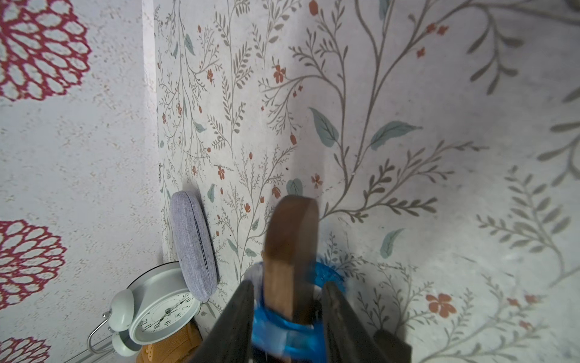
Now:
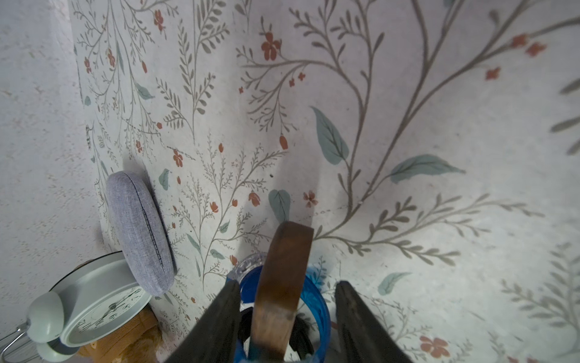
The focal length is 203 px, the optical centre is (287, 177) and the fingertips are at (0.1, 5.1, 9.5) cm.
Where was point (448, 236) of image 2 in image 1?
[424, 185]
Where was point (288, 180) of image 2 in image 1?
[299, 169]
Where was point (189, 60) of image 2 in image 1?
[228, 97]
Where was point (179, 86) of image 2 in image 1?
[222, 116]
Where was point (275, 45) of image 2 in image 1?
[282, 72]
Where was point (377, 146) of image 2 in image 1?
[357, 124]
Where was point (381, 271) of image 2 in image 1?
[380, 234]
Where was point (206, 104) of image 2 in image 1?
[240, 125]
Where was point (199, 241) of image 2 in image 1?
[237, 243]
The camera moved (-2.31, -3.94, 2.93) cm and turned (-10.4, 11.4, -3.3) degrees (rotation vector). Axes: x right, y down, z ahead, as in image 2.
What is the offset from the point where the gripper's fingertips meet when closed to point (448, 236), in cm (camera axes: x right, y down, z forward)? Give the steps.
In image 1: (424, 185)
Lens distortion: small
With the camera's turn undone = (424, 185) rotated by (10.4, -11.4, 3.3) degrees = (373, 155)
Parallax in y = 155 - 236 = -81 px
Pixels from centre = 155 - 177 = -22 px
Depth = (focal length · move down - pixels from centre · move ahead) / parallax = (203 · (-3.94) - (-22) · 2.93) / (-81) = (-799.82 - (-64.46)) / (-81) = -735.36 / (-81) = 9.1 cm
Right of the camera = (x - centre x) · depth / focal length = (448 - 287) · 9.1 / 203 = 7.2 cm
Down from the camera = (y - centre y) · depth / focal length = (236 - 177) · 9.1 / 203 = 2.6 cm
Offset = (right, down, depth) - fingertips = (7.2, 2.6, 9.1) - (0.1, 5.1, 9.5) = (7.1, -2.5, -0.4) cm
Between the fingers? no
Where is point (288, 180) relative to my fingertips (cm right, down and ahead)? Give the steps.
In image 1: (299, 169)
Lens distortion: small
With the camera's turn undone = (299, 169) rotated by (10.4, -11.4, 3.3) degrees = (260, 131)
Parallax in y = 131 - 180 = -49 px
Pixels from centre = 131 - 177 = -46 px
Depth = (focal length · move down - pixels from centre · move ahead) / parallax = (203 · (-3.94) - (-46) · 2.93) / (-49) = (-799.82 - (-134.78)) / (-49) = -665.04 / (-49) = 13.6 cm
Right of the camera = (x - centre x) · depth / focal length = (288 - 287) · 13.6 / 203 = 0.1 cm
Down from the camera = (y - centre y) · depth / focal length = (180 - 177) · 13.6 / 203 = 0.2 cm
Offset = (right, down, depth) - fingertips = (0.1, 0.2, 13.6) - (0.1, 5.1, 9.5) = (0.0, -4.9, 4.1) cm
Between the fingers? no
